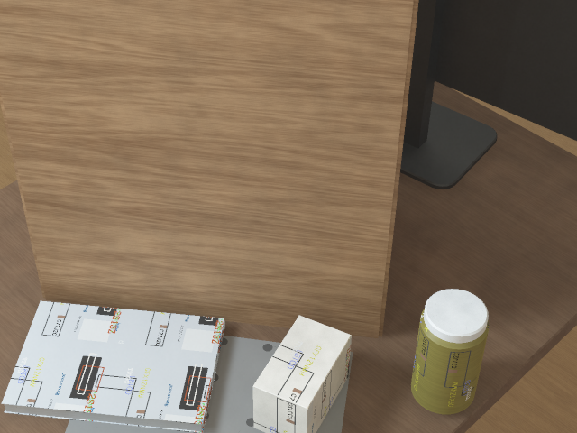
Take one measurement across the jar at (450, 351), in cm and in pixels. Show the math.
Actual size ≈ 7.4 cm
Edge pixels: (417, 346), (482, 356)
Size in the image = √((482 - 417)² + (356 - 346)²) = 66 px
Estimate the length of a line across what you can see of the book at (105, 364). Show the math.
Actual size ≈ 23.9 cm
Edge pixels: (20, 356), (214, 375)
Size in the image = √((214 - 20)² + (375 - 356)²) = 195 px
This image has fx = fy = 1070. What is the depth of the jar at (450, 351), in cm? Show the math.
Depth = focal length × actual size / size in the image = 1070 × 7.4 / 66 = 120.0 cm
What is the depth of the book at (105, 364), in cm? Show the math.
Depth = focal length × actual size / size in the image = 1070 × 23.9 / 195 = 131.1 cm
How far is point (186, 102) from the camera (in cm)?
113.6
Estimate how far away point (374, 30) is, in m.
1.041
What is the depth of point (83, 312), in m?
1.355
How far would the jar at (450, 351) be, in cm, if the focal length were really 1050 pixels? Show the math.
Depth = focal length × actual size / size in the image = 1050 × 7.4 / 66 = 117.7 cm
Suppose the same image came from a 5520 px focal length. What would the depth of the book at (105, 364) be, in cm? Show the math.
Depth = focal length × actual size / size in the image = 5520 × 23.9 / 195 = 676.6 cm
